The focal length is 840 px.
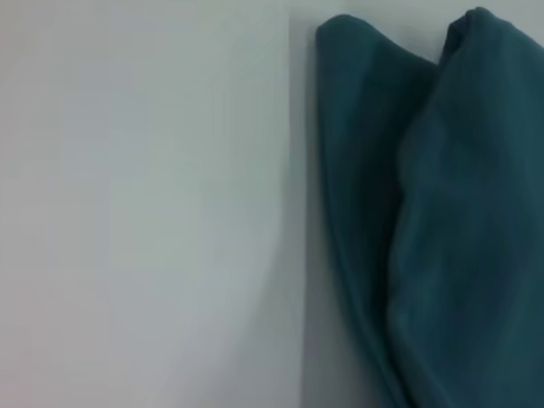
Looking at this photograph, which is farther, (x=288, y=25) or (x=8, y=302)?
(x=288, y=25)

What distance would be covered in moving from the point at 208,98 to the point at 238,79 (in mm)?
16

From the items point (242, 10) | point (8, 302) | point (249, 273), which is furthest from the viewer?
point (242, 10)

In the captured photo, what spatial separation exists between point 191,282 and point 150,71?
0.235 ft

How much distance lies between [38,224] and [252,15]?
0.12 m

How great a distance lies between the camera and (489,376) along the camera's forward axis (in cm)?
26.8

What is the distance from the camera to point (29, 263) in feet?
0.72

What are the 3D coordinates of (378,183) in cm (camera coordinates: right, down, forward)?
(3.6, -0.7, 28.5)

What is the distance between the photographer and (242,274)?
0.813 ft

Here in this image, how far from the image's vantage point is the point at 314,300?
256 mm

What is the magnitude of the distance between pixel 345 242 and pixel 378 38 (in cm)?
9.1

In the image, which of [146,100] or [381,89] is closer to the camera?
[146,100]

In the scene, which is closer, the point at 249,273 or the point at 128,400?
the point at 128,400

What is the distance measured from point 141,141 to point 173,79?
2.8cm

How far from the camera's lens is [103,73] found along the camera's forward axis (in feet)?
0.84

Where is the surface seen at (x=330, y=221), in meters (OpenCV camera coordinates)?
(0.019, 0.006, 0.270)

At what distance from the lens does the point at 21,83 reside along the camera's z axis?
0.24m

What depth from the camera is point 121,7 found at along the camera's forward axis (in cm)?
27.2

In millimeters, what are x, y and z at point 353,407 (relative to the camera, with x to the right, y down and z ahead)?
(23, 58, 245)

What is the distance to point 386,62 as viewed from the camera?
1.028 feet

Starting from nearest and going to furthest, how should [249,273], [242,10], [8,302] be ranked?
[8,302] → [249,273] → [242,10]

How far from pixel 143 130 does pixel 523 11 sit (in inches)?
8.21

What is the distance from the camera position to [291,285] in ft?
0.83
